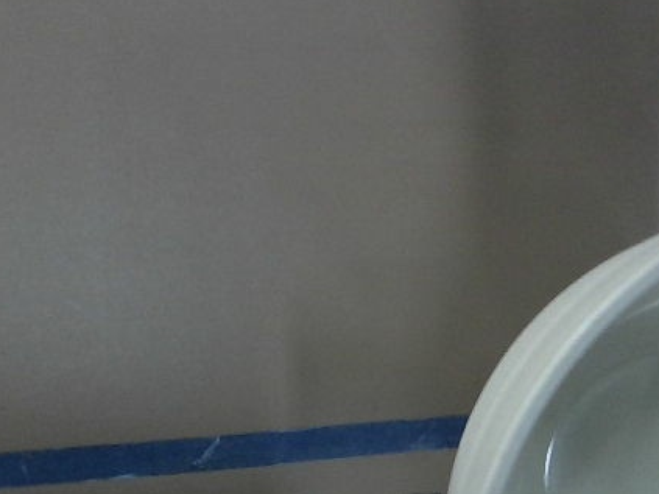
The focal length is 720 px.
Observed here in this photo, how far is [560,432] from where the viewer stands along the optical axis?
0.202m

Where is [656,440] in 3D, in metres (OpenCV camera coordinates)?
(0.095, 0.056, 0.201)

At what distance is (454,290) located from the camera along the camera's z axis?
0.207 m

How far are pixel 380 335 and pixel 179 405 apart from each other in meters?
0.059

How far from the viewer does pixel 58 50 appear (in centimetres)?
19.4

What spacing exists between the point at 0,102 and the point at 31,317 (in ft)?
0.184

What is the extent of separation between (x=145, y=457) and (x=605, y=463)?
0.131m

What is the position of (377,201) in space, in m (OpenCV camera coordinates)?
(0.014, -0.013, 0.203)

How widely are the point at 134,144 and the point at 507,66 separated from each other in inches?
4.11

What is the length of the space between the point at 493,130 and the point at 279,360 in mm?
89

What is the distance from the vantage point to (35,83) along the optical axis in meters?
0.194

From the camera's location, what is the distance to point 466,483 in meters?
0.140

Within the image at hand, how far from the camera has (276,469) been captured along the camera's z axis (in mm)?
206

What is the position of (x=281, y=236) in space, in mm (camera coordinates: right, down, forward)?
(-13, -3, 202)

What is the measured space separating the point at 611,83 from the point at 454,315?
8.1cm

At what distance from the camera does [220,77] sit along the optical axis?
198mm

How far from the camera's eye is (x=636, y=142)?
20.8cm

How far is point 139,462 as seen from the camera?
0.203 metres
